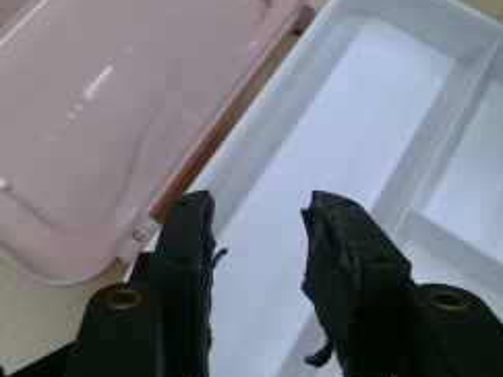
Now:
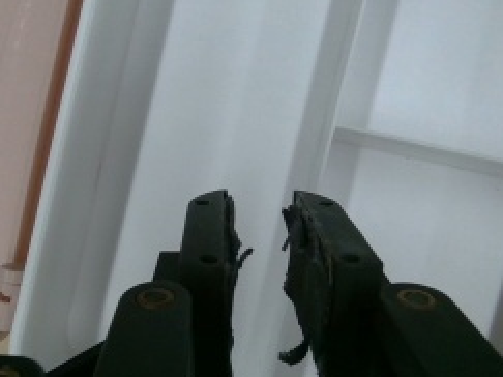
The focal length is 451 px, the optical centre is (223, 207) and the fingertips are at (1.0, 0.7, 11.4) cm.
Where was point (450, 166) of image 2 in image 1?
[464, 273]
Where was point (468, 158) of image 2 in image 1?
[482, 259]
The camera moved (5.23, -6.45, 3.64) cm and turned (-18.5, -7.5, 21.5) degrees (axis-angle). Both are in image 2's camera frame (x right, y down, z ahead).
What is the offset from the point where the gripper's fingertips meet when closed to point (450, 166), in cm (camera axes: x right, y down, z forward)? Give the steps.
Same point in image 1: (464, 273)
Lens distortion: small
Without the rotation = (464, 273) rotated by (18.5, 7.5, -21.5) degrees = (537, 11)
Shift in y = 11 - 166 = -155 px
Pixels from centre = 11 - 207 = -196 px
Depth = (focal length * move down - pixels from centre * move ahead) / shift = (451 * (-6.45) - (-196) * 3.64) / (-155) = (-2908.95 - (-713.44)) / (-155) = -2195.51 / (-155) = 14.2 cm
Right of the camera = (x - centre x) * depth / focal length = (450 - 223) * 14.2 / 451 = 7.1 cm
Down from the camera = (y - centre y) * depth / focal length = (166 - 207) * 14.2 / 451 = -1.3 cm
Offset = (right, down, depth) - fingertips = (7.1, -1.3, 14.2) - (1.0, 0.7, 11.4) = (6.1, -2.0, 2.8) cm
Between the fingers? no
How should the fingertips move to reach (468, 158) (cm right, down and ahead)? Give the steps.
Same point in image 1: (482, 259)
Lens distortion: small
Without the rotation = (482, 259) rotated by (18.5, 7.5, -21.5) degrees = (556, -14)
Shift in y = -14 - 158 = -172 px
Pixels from centre = -14 - 207 = -221 px
Depth = (focal length * move down - pixels from centre * move ahead) / shift = (451 * (-6.45) - (-221) * 3.64) / (-172) = (-2908.95 - (-804.44)) / (-172) = -2104.51 / (-172) = 12.2 cm
Right of the camera = (x - centre x) * depth / focal length = (468 - 223) * 12.2 / 451 = 6.6 cm
Down from the camera = (y - centre y) * depth / focal length = (158 - 207) * 12.2 / 451 = -1.3 cm
Offset = (right, down, depth) - fingertips = (6.6, -1.3, 12.2) - (1.0, 0.7, 11.4) = (5.6, -2.0, 0.8) cm
Between the fingers? no
